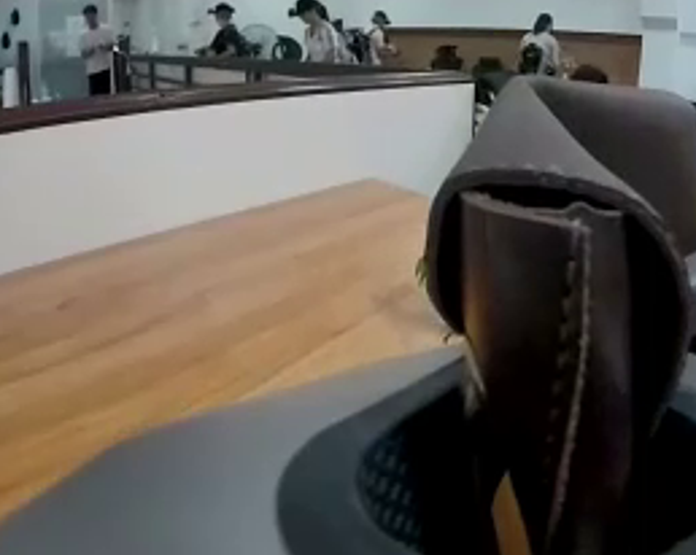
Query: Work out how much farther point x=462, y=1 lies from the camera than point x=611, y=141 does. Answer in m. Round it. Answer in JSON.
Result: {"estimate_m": 4.27}
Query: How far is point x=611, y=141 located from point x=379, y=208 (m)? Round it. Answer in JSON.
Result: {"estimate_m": 0.81}
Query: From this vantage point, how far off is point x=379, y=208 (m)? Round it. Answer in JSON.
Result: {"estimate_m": 0.90}
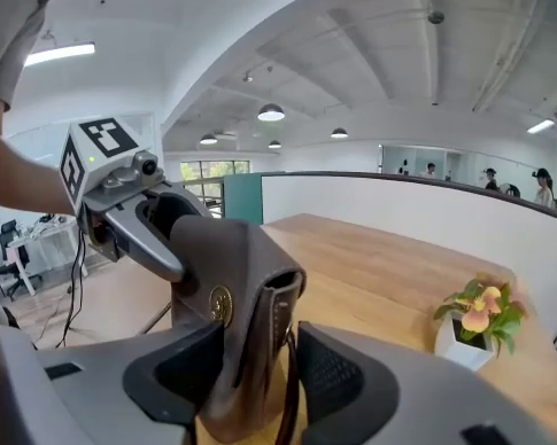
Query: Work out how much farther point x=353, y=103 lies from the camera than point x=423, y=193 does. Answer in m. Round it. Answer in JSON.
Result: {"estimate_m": 4.59}
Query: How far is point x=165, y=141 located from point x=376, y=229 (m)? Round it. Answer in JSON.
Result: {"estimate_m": 5.97}
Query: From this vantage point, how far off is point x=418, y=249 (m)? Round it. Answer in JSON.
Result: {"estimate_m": 0.54}
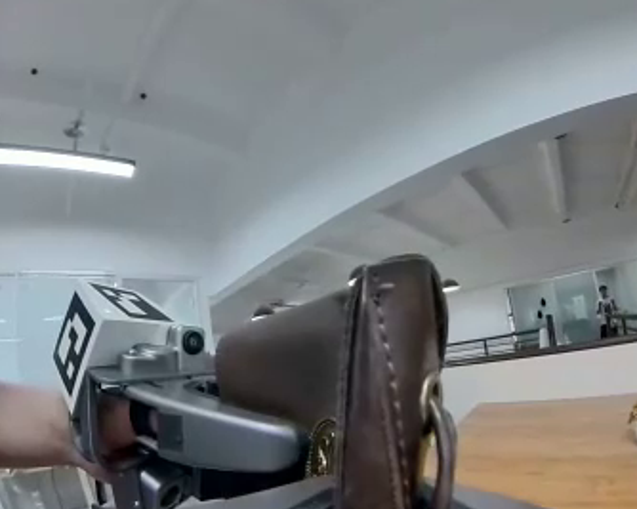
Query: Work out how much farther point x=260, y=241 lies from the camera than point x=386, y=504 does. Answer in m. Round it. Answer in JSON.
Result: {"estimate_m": 3.02}
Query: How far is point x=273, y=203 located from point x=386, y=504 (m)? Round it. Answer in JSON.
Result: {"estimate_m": 3.05}
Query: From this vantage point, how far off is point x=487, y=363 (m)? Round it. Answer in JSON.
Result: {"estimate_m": 1.20}
